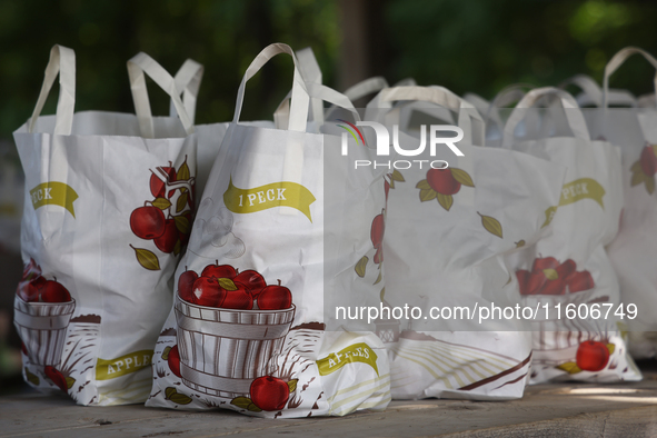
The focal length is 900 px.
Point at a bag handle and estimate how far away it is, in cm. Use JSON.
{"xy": [439, 100], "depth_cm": 125.2}
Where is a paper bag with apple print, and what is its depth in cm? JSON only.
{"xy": [274, 277], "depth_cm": 106.3}
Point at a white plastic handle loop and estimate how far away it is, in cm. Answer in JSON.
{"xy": [65, 89], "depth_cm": 113.9}
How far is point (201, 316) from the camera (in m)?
1.06
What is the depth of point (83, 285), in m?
1.14
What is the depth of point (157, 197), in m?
1.15
